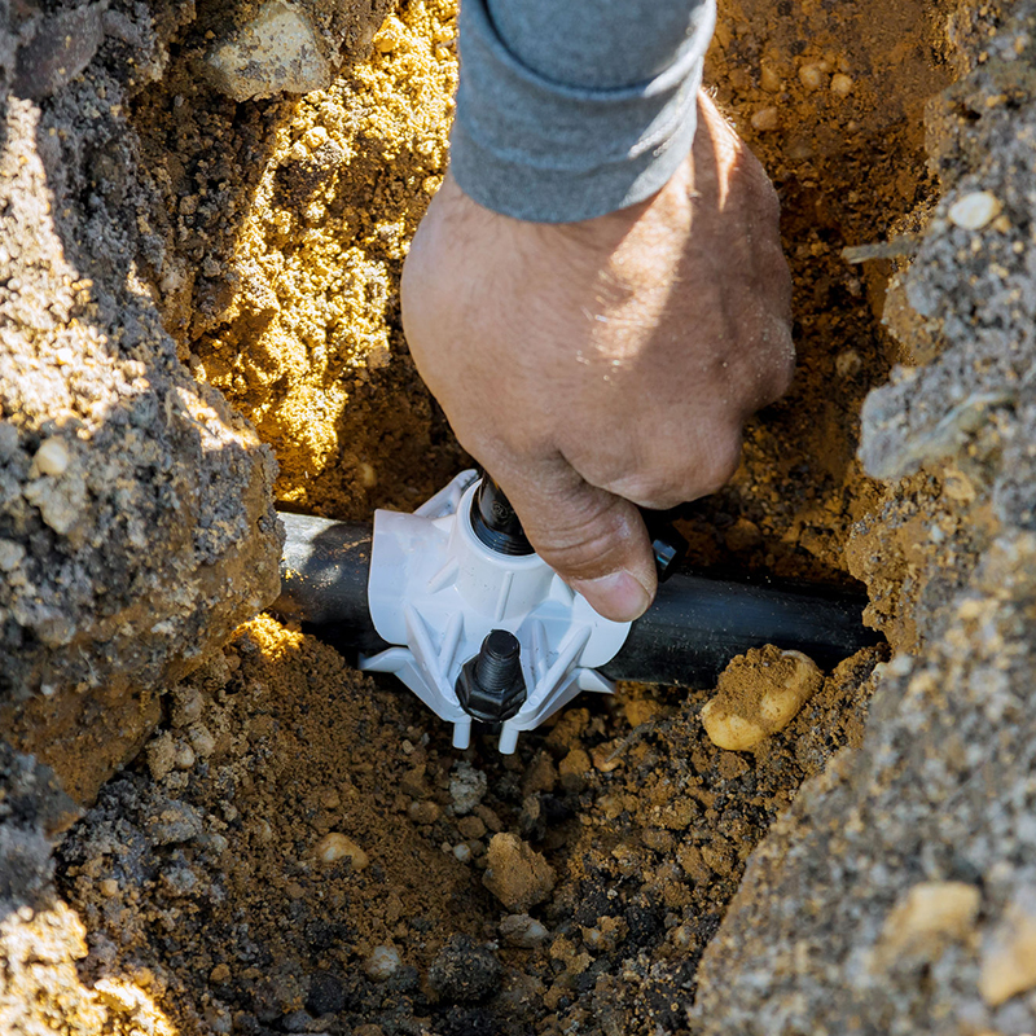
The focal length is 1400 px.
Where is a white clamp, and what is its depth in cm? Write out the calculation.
Pixel: (474, 602)
Opposite edges: (373, 540), (609, 693)
Size in pixels = √((609 − 373)² + (693 − 540)²) = 281 px
Actual size ≈ 8.6 cm
Distance = focal length × actual size ÷ size in pixels = 1400 × 8.6 ÷ 281 = 42.8 cm
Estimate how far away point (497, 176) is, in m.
0.32
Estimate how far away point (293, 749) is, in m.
0.40
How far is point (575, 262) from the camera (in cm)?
33.9
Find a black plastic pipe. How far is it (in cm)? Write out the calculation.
Pixel: (652, 639)
Opposite edges: (284, 576), (879, 639)
Size in pixels = √((879 − 284)² + (639 − 576)²) = 598 px
Actual size ≈ 18.1 cm
Distance = focal length × actual size ÷ size in pixels = 1400 × 18.1 ÷ 598 = 42.4 cm
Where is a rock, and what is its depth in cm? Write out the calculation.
Pixel: (759, 697)
Opposite edges: (709, 736), (810, 658)
Size in pixels = √((810 − 709)² + (736 − 658)²) = 128 px
Actual size ≈ 3.6 cm
Distance = focal length × actual size ÷ size in pixels = 1400 × 3.6 ÷ 128 = 39.4 cm
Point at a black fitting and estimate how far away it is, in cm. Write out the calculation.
Pixel: (492, 680)
Opposite edges: (483, 721), (505, 630)
Size in pixels = √((505 − 483)² + (721 − 630)²) = 94 px
Actual size ≈ 2.7 cm
Distance = focal length × actual size ÷ size in pixels = 1400 × 2.7 ÷ 94 = 40.2 cm
